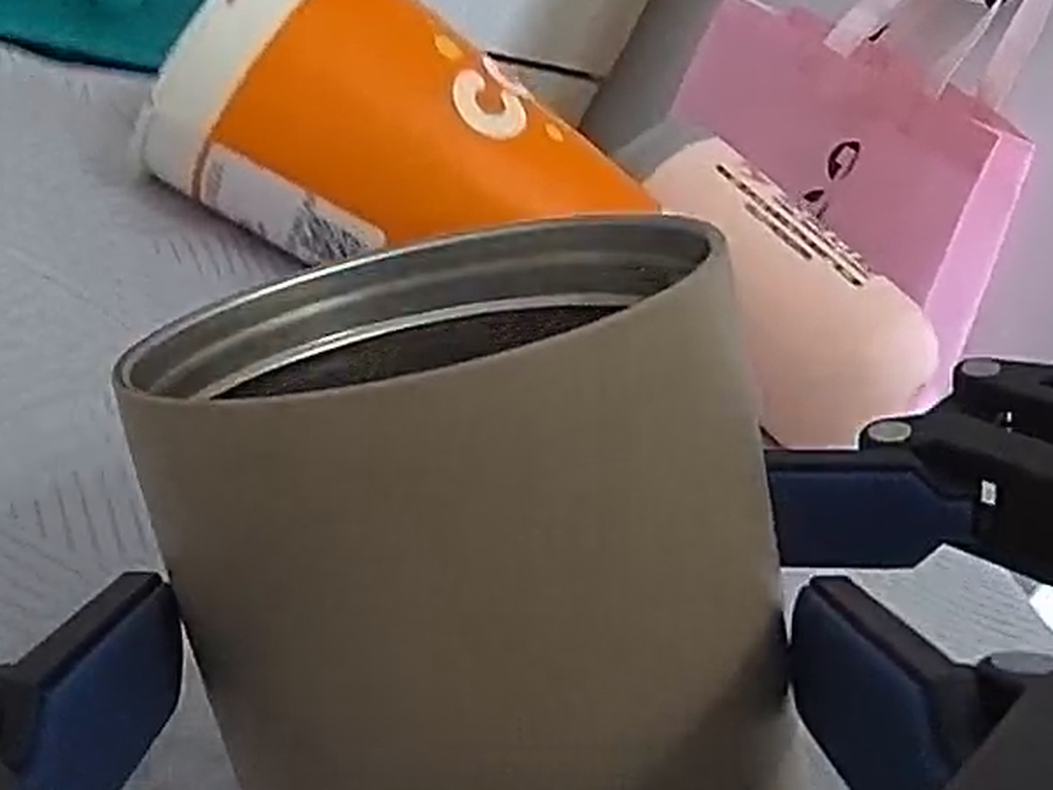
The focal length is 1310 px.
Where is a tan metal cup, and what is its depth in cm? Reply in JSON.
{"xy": [459, 559], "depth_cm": 11.8}
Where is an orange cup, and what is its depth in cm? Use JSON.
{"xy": [388, 104], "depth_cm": 31.0}
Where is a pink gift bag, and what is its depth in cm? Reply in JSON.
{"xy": [880, 123], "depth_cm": 90.2}
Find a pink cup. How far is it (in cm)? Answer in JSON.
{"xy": [791, 279], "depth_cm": 37.0}
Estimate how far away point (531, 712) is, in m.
0.12
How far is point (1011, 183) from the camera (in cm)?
81.4
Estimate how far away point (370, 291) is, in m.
0.16
